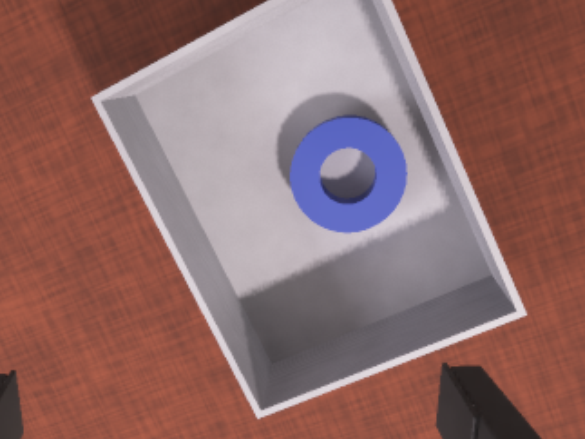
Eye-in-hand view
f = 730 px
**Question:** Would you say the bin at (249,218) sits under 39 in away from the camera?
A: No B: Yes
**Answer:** B

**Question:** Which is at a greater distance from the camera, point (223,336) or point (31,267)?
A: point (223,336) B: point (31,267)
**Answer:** B

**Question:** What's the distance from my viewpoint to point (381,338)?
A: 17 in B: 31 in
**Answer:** A

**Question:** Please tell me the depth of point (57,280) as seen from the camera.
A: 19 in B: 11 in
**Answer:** A

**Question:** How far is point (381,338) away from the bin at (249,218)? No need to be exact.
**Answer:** 4 in

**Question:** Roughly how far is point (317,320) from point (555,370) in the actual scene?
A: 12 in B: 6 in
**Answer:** B

